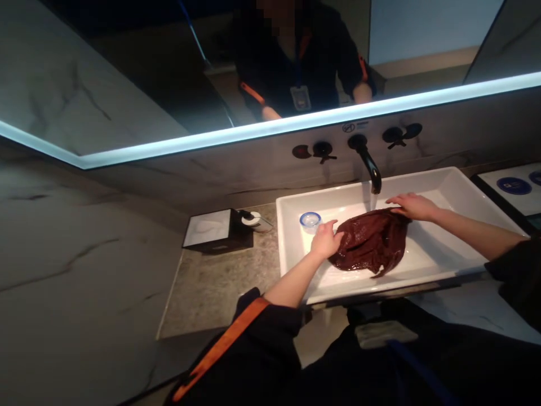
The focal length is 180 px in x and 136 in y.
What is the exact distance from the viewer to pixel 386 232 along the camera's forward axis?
45.5 cm

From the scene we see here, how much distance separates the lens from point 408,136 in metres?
0.43

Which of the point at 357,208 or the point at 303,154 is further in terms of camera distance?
the point at 357,208

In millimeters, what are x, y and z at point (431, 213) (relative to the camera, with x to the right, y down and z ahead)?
(330, 30, 298)

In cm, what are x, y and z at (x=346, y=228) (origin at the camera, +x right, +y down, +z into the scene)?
(20.4, 9.6, 46.8)

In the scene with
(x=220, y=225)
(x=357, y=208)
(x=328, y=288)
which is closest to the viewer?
(x=328, y=288)

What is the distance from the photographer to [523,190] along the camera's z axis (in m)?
0.35

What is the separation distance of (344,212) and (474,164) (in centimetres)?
62.7

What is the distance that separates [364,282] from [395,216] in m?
0.26

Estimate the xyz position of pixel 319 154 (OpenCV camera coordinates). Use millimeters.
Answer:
(137, -188, 507)

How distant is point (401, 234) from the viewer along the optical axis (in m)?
0.44

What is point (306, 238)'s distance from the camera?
2.086 ft

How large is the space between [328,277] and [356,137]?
20.85 inches

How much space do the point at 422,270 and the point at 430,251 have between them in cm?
7.5

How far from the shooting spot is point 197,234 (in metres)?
0.67

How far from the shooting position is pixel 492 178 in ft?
1.38

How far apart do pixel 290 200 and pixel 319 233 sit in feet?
0.62

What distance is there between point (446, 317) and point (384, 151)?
1.28 metres

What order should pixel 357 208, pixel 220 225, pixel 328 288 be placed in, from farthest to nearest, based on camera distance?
1. pixel 220 225
2. pixel 357 208
3. pixel 328 288

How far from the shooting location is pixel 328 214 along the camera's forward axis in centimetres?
61.3

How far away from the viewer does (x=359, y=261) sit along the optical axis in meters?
0.47

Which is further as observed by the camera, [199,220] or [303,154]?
[199,220]
